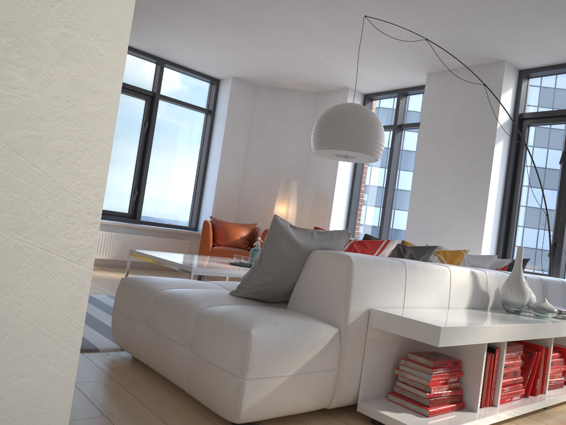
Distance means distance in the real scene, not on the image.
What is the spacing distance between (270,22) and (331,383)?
14.0 feet

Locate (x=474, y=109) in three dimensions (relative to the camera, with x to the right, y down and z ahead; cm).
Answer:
(219, -118, 561)

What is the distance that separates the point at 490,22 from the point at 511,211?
2.12 meters

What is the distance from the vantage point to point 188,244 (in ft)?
23.5

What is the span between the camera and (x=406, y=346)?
2.39 m

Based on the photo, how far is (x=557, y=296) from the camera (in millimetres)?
3634

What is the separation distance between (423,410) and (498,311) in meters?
1.04

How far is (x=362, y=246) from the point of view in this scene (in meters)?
2.68

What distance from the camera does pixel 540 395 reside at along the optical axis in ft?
9.05

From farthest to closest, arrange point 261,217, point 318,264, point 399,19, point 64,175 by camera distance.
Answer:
1. point 261,217
2. point 399,19
3. point 318,264
4. point 64,175

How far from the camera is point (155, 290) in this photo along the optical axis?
8.07 ft

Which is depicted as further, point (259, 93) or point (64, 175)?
point (259, 93)

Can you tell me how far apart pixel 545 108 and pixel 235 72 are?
4.13 m

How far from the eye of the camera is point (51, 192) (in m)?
0.30

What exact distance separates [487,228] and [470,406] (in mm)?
3440

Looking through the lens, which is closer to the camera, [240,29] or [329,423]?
[329,423]

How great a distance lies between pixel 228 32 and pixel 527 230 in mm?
4082

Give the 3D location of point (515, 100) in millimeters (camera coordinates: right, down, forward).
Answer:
(2659, -1280, 5607)

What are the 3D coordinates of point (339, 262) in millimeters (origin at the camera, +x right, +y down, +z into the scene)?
(254, 221, 2193)

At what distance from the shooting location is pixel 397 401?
224cm

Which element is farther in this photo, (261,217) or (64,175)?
(261,217)

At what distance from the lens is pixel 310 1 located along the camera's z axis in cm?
470

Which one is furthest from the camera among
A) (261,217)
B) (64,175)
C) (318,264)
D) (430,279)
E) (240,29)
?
(261,217)
